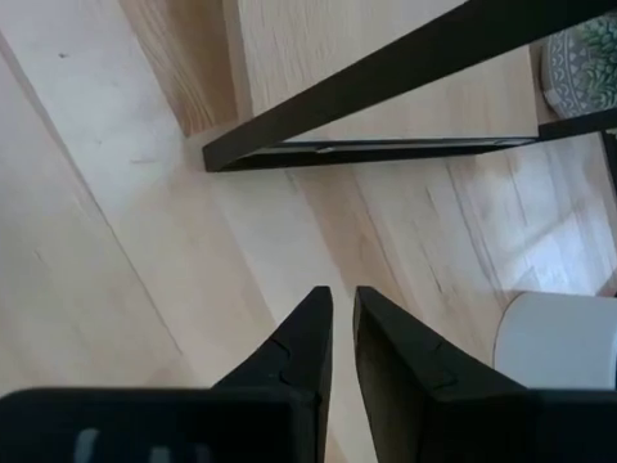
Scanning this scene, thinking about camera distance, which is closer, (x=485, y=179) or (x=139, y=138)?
(x=139, y=138)

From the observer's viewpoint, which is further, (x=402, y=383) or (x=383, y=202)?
(x=383, y=202)

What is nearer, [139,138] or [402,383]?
[402,383]

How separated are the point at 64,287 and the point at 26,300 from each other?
1.2 centimetres

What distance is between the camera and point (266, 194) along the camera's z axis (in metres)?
0.199

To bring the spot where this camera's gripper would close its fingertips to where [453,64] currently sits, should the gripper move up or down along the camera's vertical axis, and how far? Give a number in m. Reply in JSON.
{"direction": "up", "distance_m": 0.050}

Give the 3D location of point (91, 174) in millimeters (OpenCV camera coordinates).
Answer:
(-82, -22, 156)

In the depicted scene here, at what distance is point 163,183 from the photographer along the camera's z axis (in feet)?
0.562

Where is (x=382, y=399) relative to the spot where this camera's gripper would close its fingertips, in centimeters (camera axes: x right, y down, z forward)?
(0.5, 1.4, -2.7)

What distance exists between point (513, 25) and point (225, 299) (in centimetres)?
15.1

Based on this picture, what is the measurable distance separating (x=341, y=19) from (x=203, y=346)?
0.150 m

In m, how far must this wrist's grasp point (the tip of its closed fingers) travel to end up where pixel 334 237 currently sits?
0.113

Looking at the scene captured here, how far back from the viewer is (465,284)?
0.284 meters

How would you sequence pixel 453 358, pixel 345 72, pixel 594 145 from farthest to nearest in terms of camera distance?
pixel 594 145 > pixel 345 72 > pixel 453 358

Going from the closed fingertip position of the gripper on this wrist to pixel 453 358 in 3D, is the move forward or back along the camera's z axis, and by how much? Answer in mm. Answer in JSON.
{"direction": "back", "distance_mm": 42}

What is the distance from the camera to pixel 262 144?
141 mm

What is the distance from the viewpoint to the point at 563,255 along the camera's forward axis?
1.206 feet

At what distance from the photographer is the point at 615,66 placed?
0.281m

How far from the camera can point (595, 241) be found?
1.345ft

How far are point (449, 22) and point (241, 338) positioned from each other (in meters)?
0.153

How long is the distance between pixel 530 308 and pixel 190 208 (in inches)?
9.85

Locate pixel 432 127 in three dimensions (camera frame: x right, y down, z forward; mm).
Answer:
(60, -50, 203)

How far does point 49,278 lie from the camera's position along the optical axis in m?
0.146

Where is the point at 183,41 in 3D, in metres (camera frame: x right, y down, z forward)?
(-0.054, -0.082, 0.179)

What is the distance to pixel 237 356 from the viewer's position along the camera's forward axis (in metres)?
0.187

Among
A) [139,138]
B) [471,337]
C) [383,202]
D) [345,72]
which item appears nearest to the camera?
[345,72]

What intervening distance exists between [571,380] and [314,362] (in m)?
0.256
